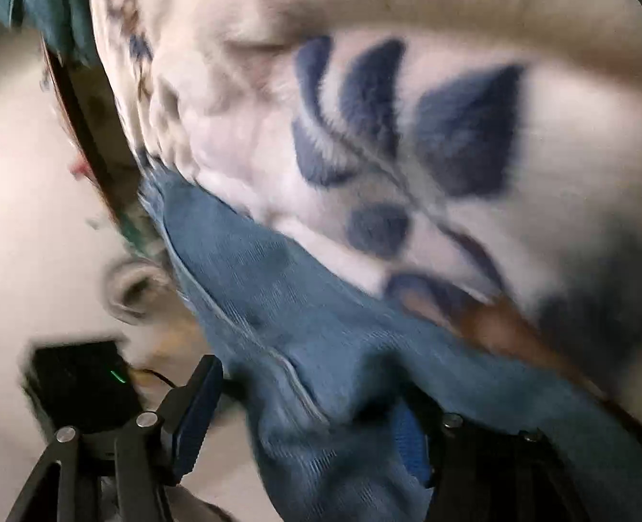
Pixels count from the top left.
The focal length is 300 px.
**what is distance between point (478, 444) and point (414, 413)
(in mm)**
About 24 mm, straight-line.

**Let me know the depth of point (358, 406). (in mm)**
Point (358, 406) sits about 95 mm away.

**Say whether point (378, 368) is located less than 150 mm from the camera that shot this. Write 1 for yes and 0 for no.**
1

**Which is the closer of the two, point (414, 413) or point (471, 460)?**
Point (471, 460) is nearer the lens.

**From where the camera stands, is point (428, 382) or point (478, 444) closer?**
That's point (478, 444).

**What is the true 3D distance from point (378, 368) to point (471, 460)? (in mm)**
approx 45 mm

